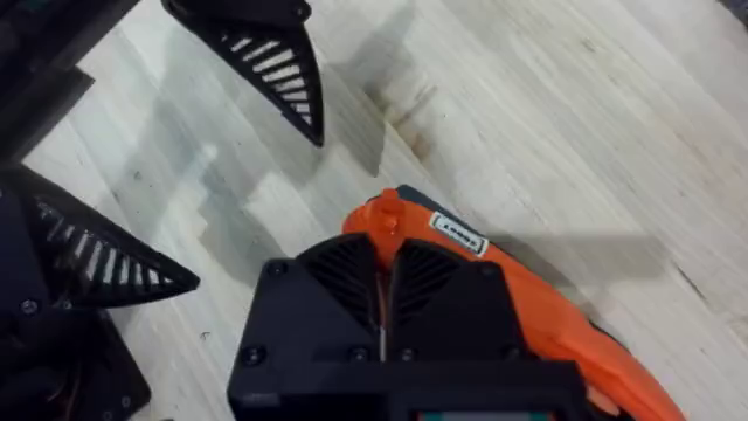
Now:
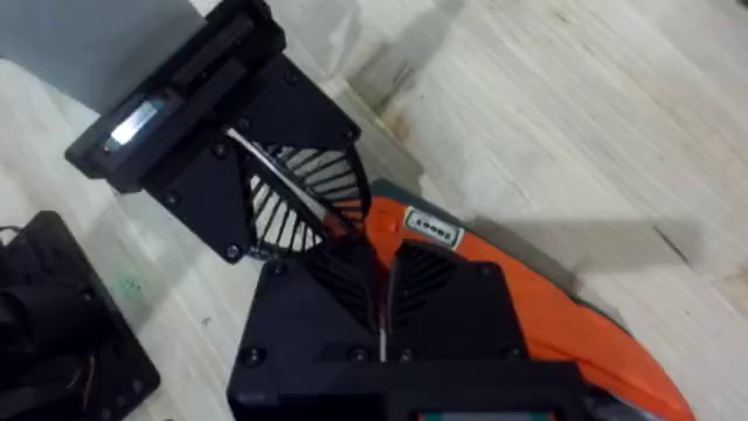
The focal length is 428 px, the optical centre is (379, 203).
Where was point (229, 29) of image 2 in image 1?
moved
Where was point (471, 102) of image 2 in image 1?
[494, 125]
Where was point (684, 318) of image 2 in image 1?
[699, 355]
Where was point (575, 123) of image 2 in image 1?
[598, 153]
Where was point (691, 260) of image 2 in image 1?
[707, 297]
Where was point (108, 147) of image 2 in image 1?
moved
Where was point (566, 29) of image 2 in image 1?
[592, 59]
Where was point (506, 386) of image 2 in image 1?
on the gripper
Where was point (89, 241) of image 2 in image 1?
hidden
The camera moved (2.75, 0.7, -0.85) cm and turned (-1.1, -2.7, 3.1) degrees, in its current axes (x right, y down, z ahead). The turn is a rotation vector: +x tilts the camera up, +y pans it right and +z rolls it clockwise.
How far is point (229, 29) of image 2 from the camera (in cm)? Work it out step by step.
In image 1: it moved, so can't triangulate
Estimated depth ~ 17.1 cm
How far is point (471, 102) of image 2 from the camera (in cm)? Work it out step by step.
In image 1: (494, 125)
Lens distortion: small
With the camera's turn undone = (494, 125) rotated by (1.1, 2.7, -3.1) degrees = (512, 109)
Parallax in x = 512 - 471 = 41 px
Pixels from centre = 512 - 379 = 133 px
Depth = (focal length * move right - pixels from centre * move ahead) / parallax = (428 * 2.75 - 133 * (-0.85)) / 41 = (1177 - (-113.05)) / 41 = 1290.05 / 41 = 31.5 cm
